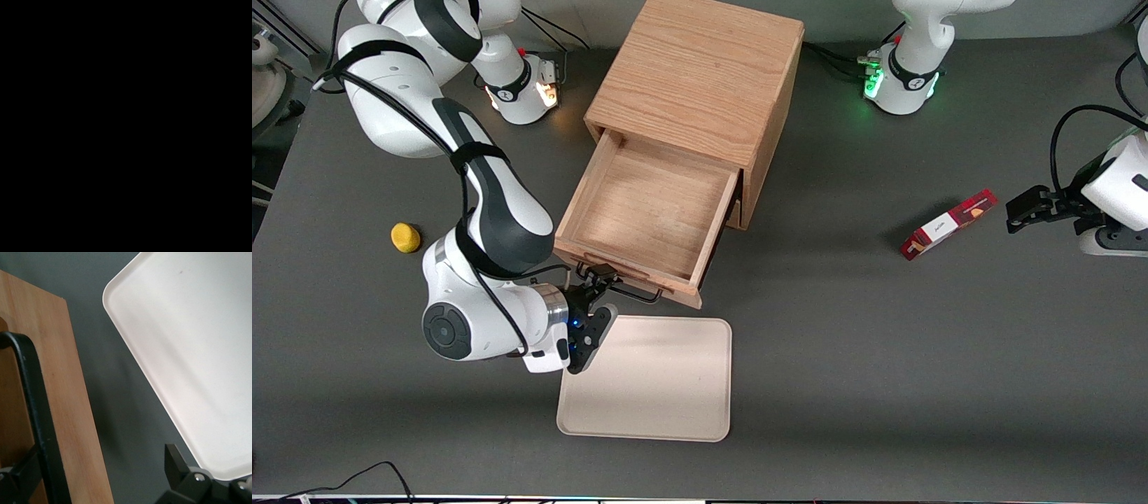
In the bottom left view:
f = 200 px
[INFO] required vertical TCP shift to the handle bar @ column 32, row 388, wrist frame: Up 0.052m.
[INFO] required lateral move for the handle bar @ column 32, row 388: Left.
